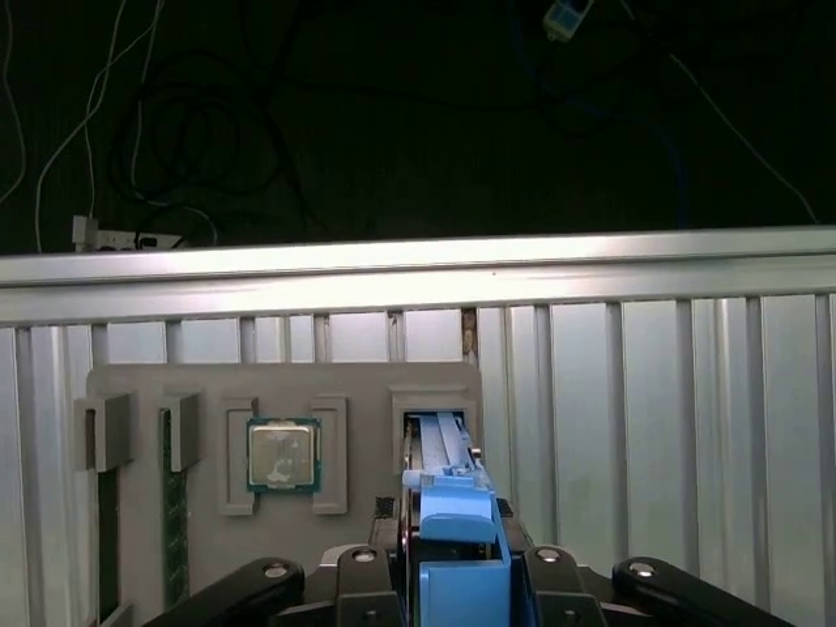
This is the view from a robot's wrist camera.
Input: Which would a tape measure from the camera show a smaller reading for, the processor chip @ <281, 453> or the disk?
Output: The disk.
Input: If this photo were rotated 180 degrees, which side of the processor chip @ <281, 453> would the disk be on: left or right?
Output: Left.
Input: With only rightward moves allowed in the camera's view, which of the processor chip @ <281, 453> or the disk should be moved to close the gap between them?
Output: The processor chip.
Input: Cutting a taut straight cable from the camera to each object, which object, the disk or the processor chip @ <281, 453>, gets the shorter cable?
Output: The disk.
